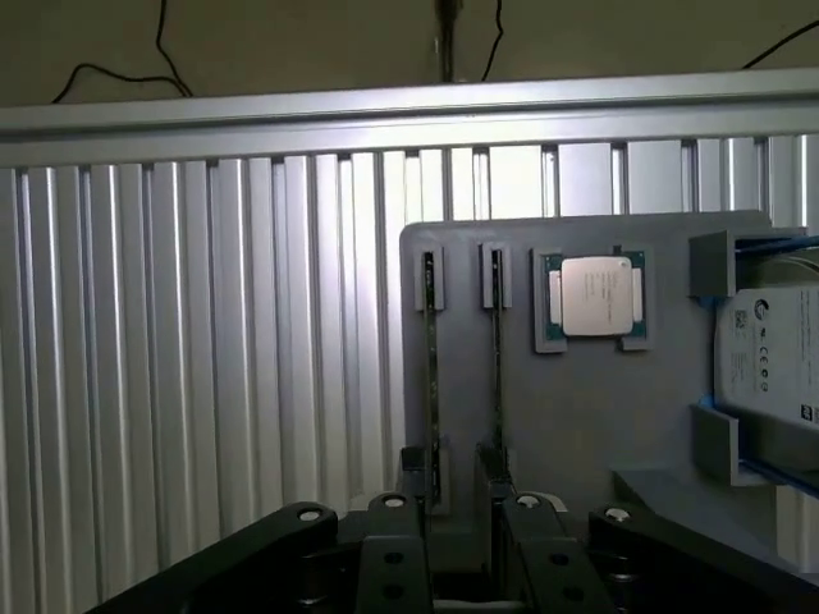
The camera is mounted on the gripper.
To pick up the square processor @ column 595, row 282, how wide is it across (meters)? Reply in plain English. The square processor @ column 595, row 282 measures 0.037 meters across.
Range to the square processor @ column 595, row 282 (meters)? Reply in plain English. The square processor @ column 595, row 282 sits 0.268 meters from the camera.
